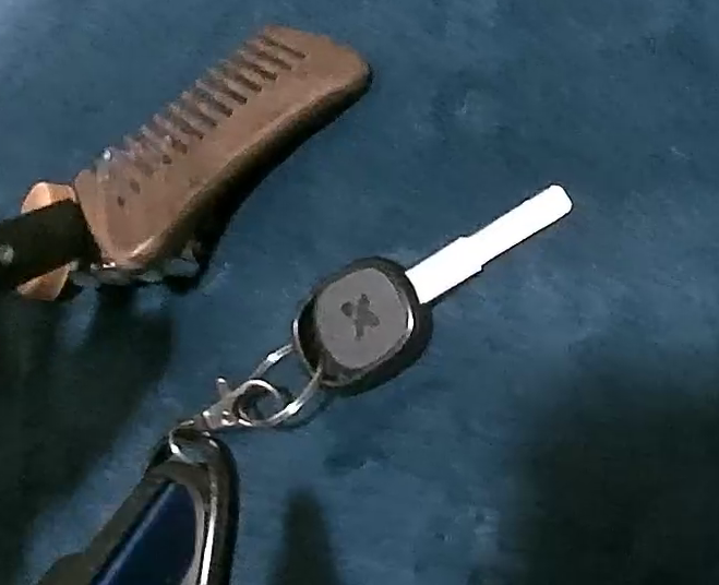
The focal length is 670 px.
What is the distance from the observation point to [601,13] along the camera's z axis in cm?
15.9

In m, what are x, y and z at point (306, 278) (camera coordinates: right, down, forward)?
(-0.014, -0.004, 0.172)

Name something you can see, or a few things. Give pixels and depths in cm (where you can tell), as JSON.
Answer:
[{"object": "car key", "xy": [367, 327], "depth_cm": 15.1}, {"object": "key fob", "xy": [203, 540]}]

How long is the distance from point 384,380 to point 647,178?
0.075 metres

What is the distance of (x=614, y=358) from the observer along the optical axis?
12.9 centimetres

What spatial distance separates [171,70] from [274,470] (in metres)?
0.152

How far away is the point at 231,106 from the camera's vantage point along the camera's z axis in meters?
0.195

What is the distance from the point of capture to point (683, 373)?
0.122m

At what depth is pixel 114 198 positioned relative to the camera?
0.190 m

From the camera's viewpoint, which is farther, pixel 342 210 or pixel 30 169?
pixel 30 169

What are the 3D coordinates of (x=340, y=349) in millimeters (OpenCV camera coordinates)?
(-4, 13, 152)

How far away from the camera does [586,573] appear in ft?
0.386

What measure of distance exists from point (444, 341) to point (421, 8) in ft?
0.341

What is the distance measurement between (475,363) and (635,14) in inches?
3.96

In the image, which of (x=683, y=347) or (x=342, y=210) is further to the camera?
(x=342, y=210)

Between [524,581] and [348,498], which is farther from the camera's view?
[348,498]

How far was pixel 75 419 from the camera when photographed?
19.5 centimetres

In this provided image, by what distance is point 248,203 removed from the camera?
19.0 cm
